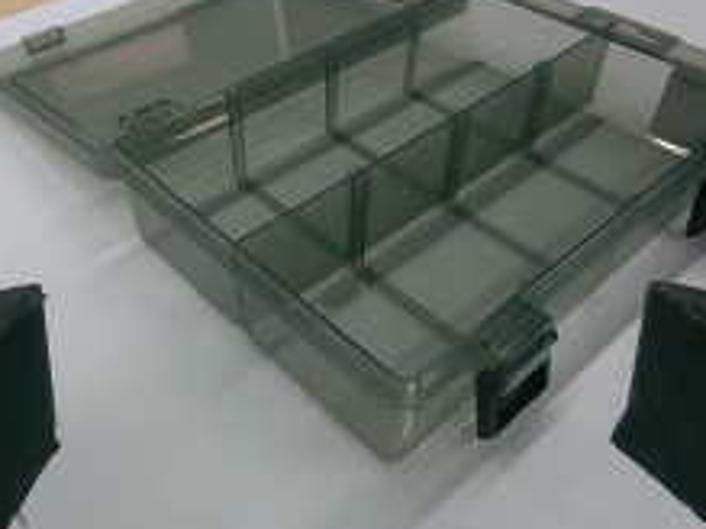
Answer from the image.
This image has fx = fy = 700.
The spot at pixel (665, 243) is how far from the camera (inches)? Roughly 10.4 inches.
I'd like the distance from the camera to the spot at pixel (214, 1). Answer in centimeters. That's 38.0 centimeters.
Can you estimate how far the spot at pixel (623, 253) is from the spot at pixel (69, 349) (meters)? 0.181 meters
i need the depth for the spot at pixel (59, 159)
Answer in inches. Maybe 11.0 inches.
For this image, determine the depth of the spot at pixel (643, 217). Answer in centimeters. Close to 22.1 centimeters.
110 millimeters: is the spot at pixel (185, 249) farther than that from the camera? yes
